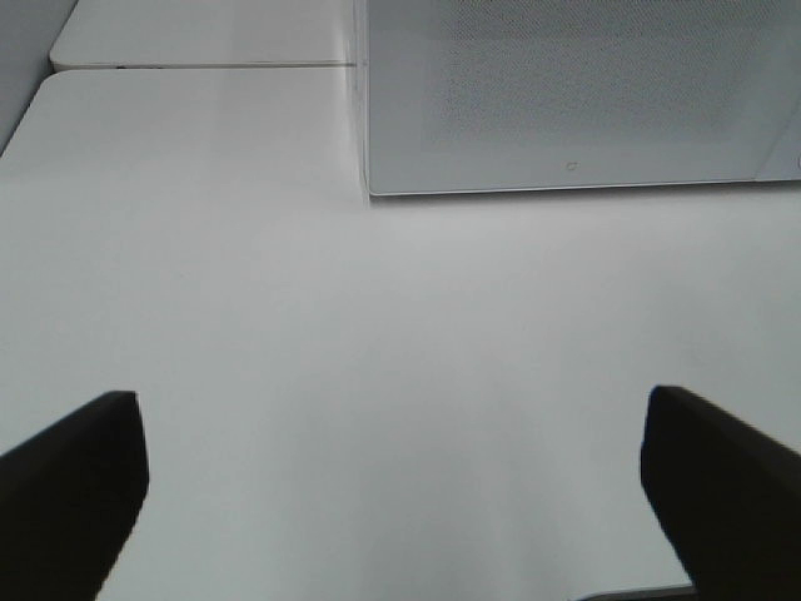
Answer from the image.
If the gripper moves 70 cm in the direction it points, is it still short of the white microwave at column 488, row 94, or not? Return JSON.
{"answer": false}
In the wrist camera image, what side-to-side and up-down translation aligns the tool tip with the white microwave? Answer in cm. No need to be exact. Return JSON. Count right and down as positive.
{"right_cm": 7, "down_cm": -3}
